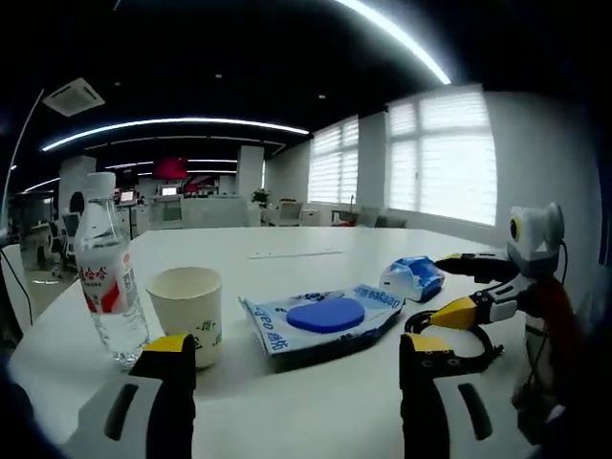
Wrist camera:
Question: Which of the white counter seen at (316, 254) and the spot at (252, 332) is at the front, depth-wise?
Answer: Pretty sure it's the spot at (252, 332).

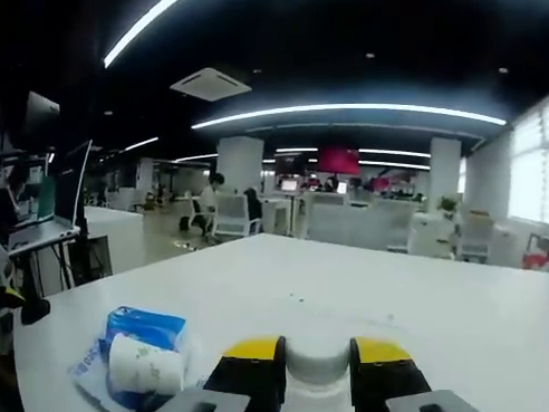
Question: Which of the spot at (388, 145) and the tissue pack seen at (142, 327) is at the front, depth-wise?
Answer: Pretty sure it's the tissue pack seen at (142, 327).

